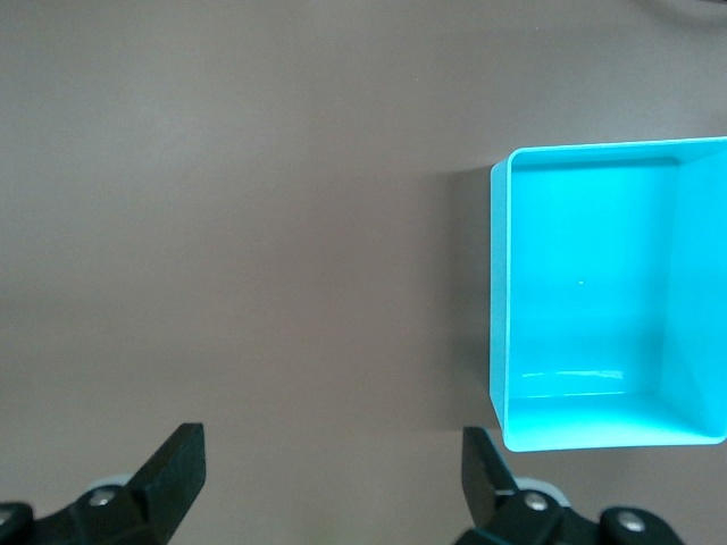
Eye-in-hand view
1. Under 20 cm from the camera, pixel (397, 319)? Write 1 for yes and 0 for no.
0
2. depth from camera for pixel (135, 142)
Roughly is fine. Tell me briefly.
52 cm from the camera.
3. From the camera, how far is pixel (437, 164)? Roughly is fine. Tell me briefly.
Roughly 52 cm from the viewpoint.
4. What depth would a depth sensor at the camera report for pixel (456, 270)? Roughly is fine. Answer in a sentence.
Pixel (456, 270) sits about 54 cm away.
